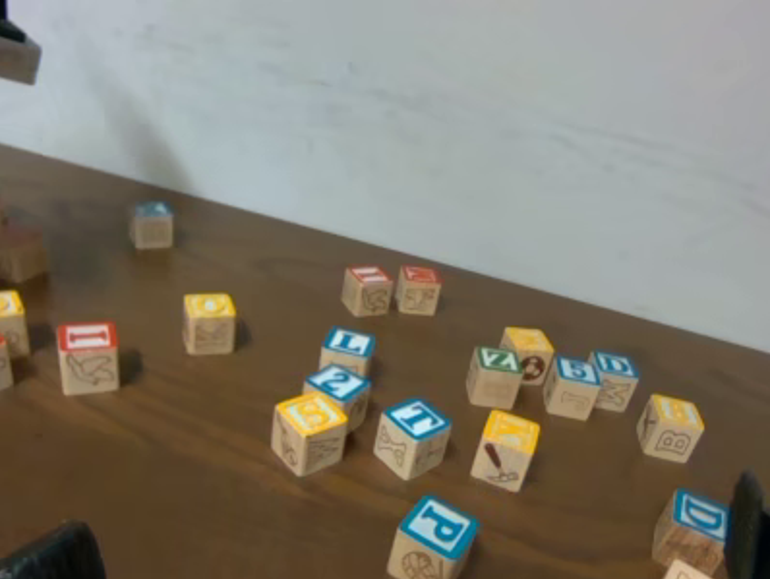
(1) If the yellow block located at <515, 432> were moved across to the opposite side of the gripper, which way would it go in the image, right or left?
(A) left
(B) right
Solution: A
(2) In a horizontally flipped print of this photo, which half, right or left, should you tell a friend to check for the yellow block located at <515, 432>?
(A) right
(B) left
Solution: B
